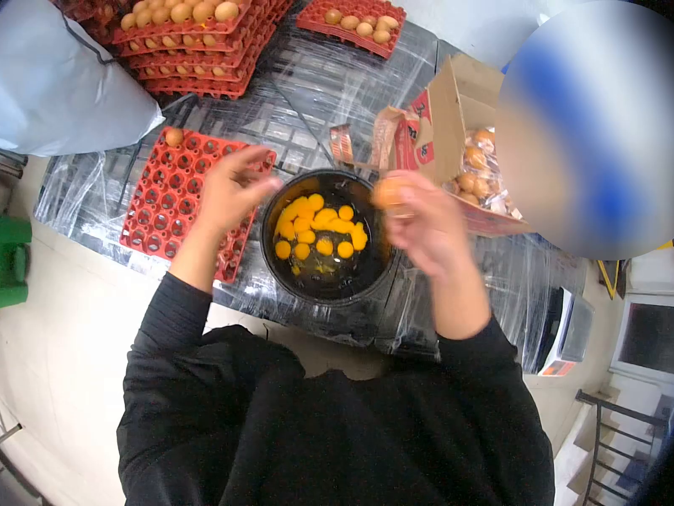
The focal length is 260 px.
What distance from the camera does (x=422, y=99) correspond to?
0.379m

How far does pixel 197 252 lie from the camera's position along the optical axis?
0.270 meters

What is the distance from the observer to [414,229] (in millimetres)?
258

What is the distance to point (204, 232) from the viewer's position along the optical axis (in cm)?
27.1

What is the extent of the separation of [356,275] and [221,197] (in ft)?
1.097

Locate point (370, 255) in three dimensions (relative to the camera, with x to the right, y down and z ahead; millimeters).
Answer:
(70, 4, 547)

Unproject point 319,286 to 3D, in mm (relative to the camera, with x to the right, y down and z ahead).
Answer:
(-36, 67, 523)

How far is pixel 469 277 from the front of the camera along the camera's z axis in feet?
0.786

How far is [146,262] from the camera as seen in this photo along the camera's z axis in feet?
1.519

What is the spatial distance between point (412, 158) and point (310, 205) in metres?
0.228

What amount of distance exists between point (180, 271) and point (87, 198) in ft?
1.678

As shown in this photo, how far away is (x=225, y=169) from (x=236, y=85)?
0.369m

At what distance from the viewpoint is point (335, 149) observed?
22.26 inches

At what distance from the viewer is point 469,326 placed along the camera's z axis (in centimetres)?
25.8

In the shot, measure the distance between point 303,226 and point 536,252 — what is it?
0.808 metres

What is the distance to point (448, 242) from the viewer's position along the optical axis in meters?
0.225

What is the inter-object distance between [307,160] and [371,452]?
0.582m

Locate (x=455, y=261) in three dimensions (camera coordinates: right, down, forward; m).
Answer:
(0.115, 0.008, 0.232)
